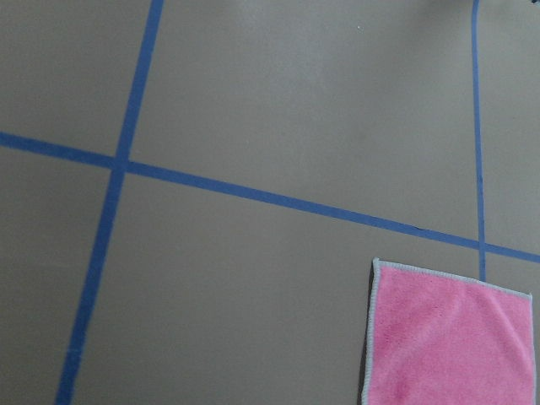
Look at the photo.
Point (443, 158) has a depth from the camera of 457 mm.
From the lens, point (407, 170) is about 430 mm away.
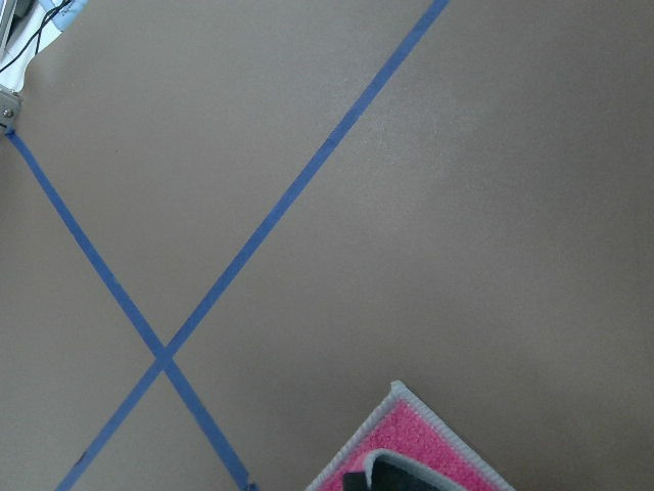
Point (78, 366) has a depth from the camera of 359 mm.
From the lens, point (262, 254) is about 310 mm away.
